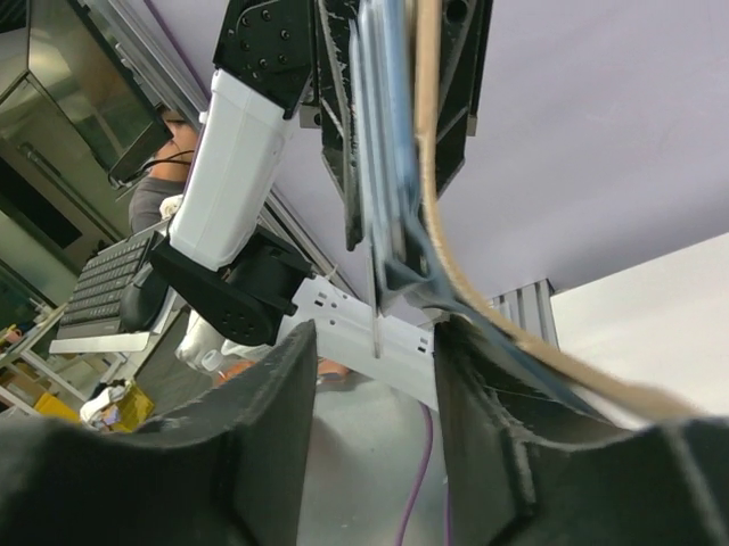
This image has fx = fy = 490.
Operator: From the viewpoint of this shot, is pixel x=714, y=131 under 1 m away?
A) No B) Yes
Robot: B
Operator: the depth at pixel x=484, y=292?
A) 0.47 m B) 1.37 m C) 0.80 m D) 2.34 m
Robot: C
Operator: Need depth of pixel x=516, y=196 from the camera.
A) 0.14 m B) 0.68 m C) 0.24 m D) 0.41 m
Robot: B
